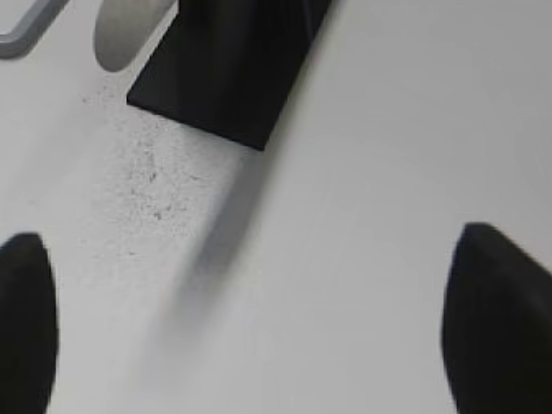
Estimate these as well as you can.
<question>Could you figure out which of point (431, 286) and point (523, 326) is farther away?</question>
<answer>Point (431, 286)</answer>
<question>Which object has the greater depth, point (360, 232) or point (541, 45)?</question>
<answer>Point (541, 45)</answer>
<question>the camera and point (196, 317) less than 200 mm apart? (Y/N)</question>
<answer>N</answer>
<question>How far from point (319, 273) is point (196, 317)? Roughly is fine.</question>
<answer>62 mm</answer>
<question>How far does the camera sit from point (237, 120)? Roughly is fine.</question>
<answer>424 mm</answer>
